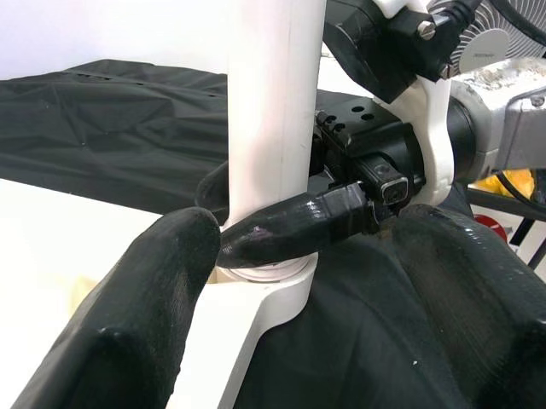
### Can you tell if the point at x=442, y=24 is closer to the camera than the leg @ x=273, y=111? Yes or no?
yes

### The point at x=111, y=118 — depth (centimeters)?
Looks like 41 cm.

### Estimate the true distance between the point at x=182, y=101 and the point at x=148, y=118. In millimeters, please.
Just about 72 mm.

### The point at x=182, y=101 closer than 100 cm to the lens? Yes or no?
yes

